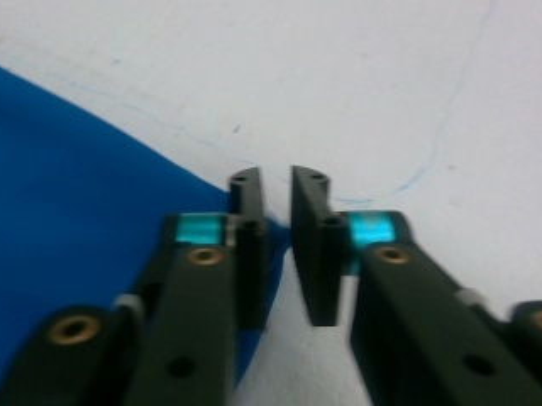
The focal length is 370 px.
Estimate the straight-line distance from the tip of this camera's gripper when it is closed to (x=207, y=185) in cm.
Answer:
3.2

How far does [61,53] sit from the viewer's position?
0.592 feet

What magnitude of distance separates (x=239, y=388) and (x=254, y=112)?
0.109m

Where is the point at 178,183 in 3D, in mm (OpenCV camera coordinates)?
(-34, -7, 131)

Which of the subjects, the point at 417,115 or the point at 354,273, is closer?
the point at 354,273

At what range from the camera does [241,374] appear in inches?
4.32

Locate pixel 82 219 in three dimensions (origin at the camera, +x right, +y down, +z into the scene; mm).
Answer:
(-68, 6, 127)

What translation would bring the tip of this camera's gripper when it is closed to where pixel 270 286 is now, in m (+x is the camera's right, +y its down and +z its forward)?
(0.001, 0.020, 0.002)

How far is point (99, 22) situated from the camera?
0.193 meters

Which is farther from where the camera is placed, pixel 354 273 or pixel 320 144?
pixel 320 144

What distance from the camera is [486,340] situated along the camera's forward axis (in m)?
0.054

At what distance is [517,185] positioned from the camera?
0.481ft

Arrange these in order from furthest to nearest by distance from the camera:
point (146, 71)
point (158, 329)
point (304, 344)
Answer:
1. point (146, 71)
2. point (304, 344)
3. point (158, 329)

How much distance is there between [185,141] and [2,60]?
0.116 meters

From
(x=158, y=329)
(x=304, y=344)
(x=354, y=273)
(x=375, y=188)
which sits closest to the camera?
(x=158, y=329)

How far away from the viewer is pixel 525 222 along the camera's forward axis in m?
0.139

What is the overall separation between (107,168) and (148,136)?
25 millimetres

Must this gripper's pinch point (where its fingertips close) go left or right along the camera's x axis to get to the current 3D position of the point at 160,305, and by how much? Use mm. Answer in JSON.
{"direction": "left", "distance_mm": 16}

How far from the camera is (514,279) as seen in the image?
0.421 ft

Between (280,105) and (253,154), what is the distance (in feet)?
0.097

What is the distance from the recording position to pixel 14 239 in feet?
0.397

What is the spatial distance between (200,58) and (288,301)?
0.126 m

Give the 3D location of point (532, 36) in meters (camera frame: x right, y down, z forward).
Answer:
(0.127, -0.081, 0.190)

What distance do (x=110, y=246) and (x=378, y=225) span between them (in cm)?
8.5

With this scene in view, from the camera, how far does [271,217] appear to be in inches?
4.89

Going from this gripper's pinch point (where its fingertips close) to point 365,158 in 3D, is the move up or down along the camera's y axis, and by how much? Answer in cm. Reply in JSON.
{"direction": "up", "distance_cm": 2.4}

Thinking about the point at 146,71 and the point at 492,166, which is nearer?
the point at 492,166
